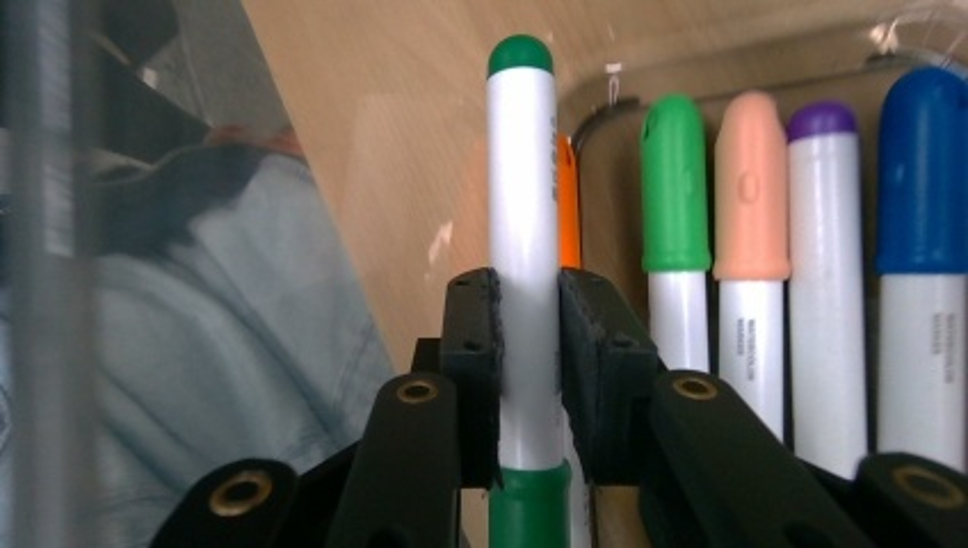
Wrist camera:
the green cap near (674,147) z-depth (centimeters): 12.9
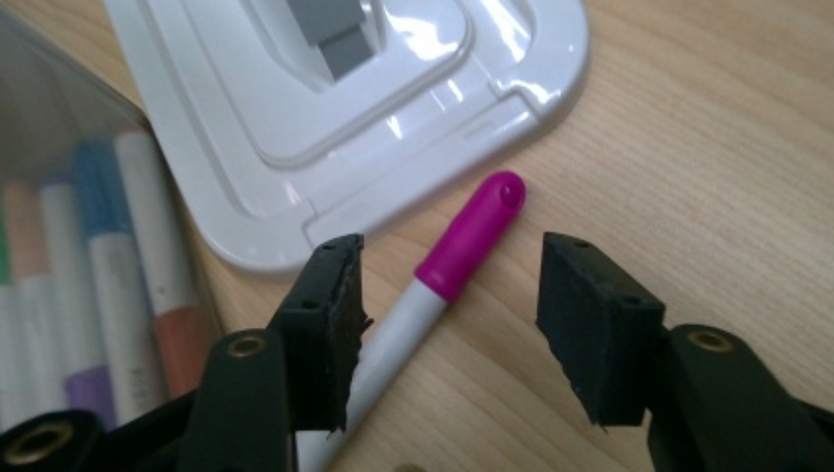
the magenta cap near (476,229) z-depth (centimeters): 14.0
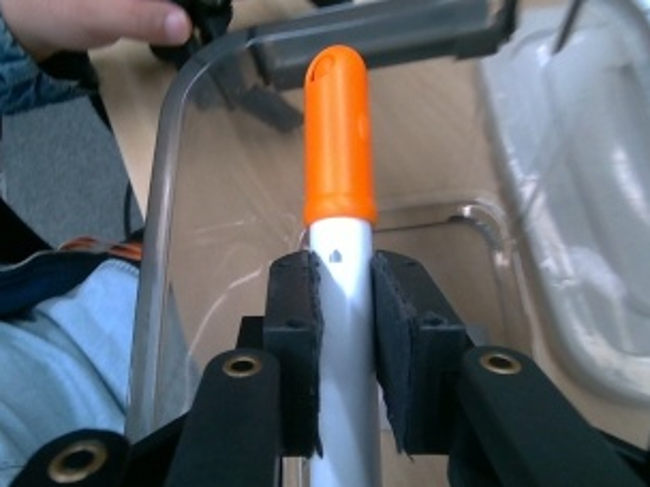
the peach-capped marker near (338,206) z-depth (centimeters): 10.9
